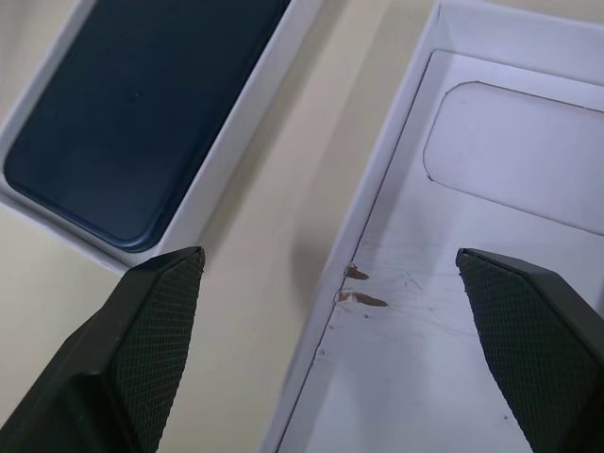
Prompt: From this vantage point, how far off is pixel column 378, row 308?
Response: Its depth is about 12.2 centimetres.

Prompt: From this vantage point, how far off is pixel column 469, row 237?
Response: Its depth is about 12.0 centimetres.

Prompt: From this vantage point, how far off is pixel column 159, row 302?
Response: Its depth is about 7.3 centimetres.

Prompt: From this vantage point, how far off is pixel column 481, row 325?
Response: Its depth is about 8.9 centimetres.

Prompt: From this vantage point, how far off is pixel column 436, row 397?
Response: Its depth is about 11.4 centimetres.

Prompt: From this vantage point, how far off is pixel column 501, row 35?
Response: Its depth is about 12.1 centimetres.

